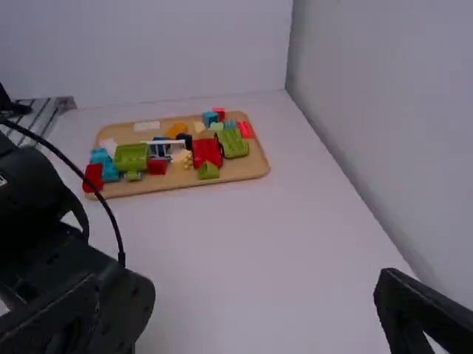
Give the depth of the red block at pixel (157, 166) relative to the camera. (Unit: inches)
Approx. 23.4 in
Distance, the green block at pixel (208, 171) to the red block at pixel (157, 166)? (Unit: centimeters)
Approx. 10.7 cm
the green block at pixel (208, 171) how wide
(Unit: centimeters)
Approx. 4.4 cm
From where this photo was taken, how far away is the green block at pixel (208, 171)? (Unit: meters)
Approx. 0.580 m
